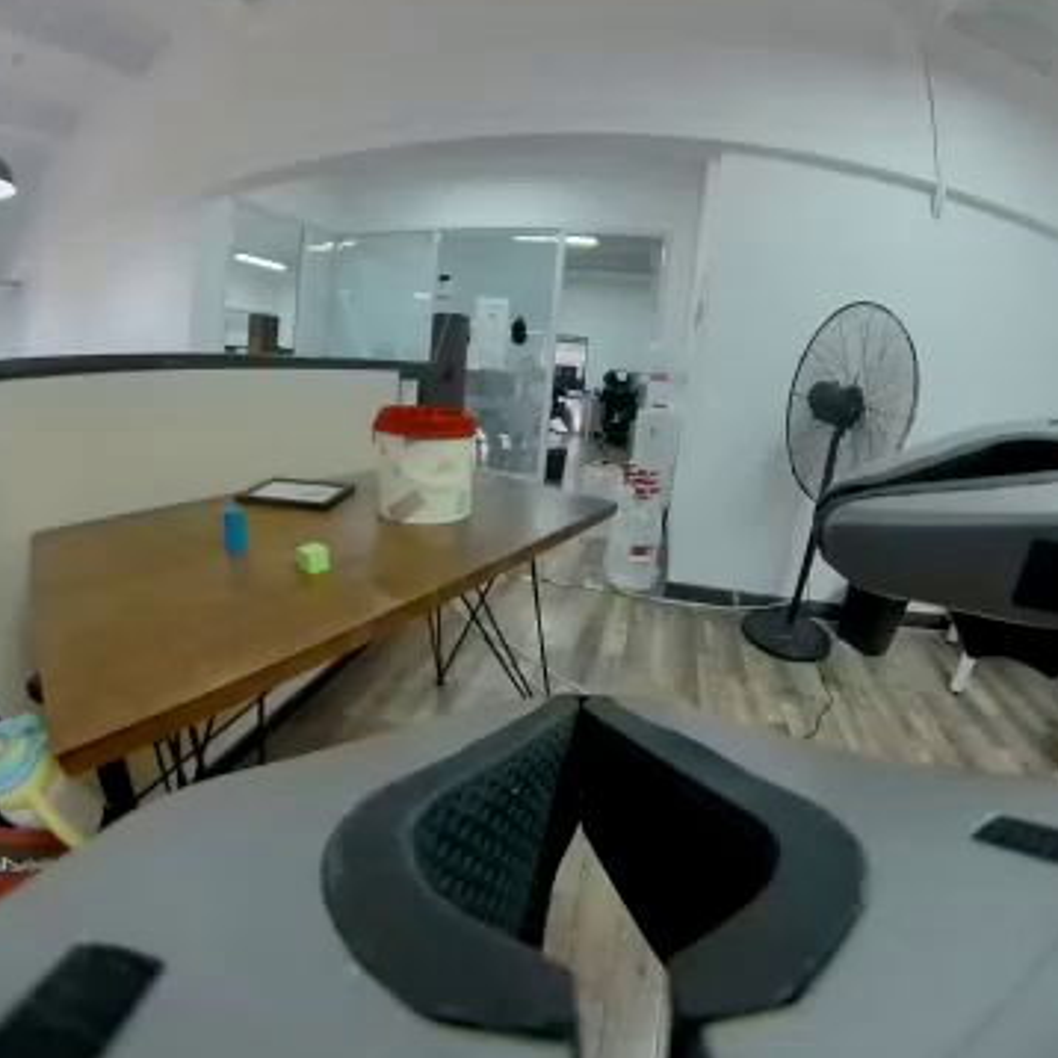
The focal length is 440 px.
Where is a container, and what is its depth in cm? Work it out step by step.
Location: (424, 450)
Edge pixels: (379, 463), (474, 463)
Apparent size = 474 - 379 = 95 px
Physical size ~ 17.0 cm
Distance from the camera = focal length * physical size / apparent size = 440 * 17.0 / 95 = 78.7 cm
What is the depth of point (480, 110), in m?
1.788
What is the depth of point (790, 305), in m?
1.783
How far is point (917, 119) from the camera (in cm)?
143.5
